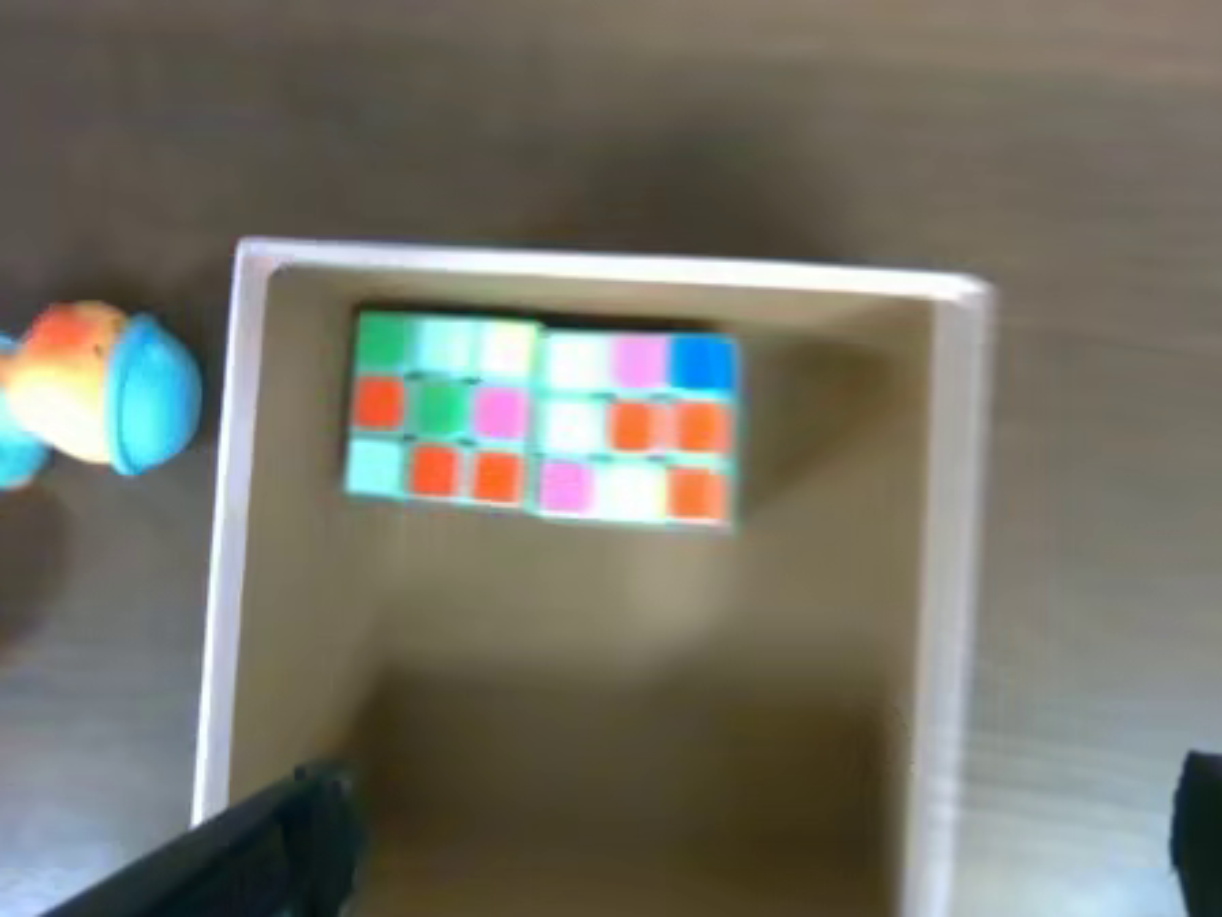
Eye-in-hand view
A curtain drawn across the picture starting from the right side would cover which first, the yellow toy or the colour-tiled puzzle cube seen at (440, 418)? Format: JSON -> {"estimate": "the colour-tiled puzzle cube"}
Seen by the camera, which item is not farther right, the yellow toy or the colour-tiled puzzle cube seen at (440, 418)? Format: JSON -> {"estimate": "the yellow toy"}
